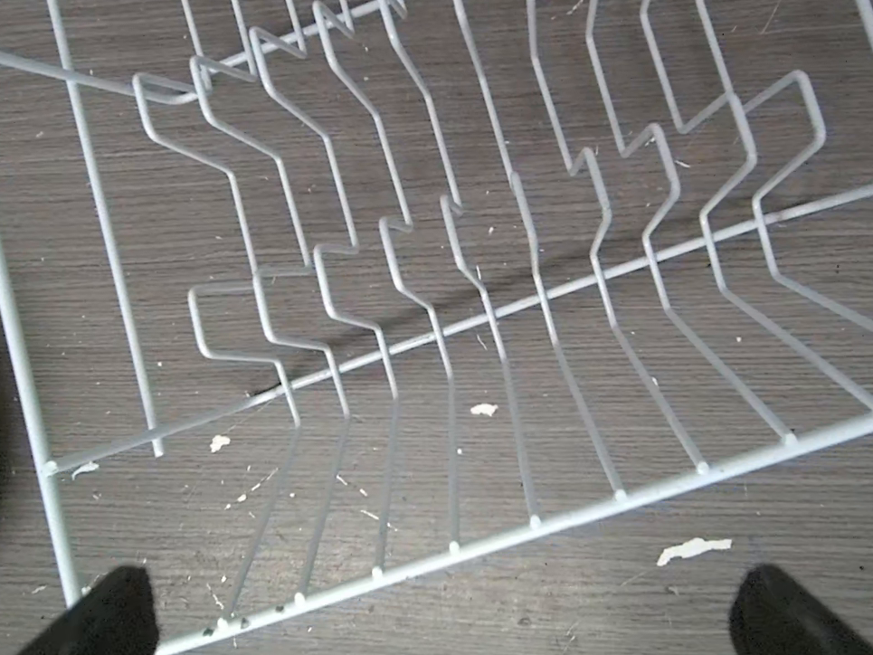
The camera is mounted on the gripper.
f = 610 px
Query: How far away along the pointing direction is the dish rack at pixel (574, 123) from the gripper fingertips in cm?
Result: 22.6 cm.
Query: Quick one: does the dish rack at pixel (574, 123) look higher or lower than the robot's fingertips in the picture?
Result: Higher.
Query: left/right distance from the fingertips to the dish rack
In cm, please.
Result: Right: 5.5 cm.
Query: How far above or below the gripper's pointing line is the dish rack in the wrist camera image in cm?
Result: Up: 0.7 cm.
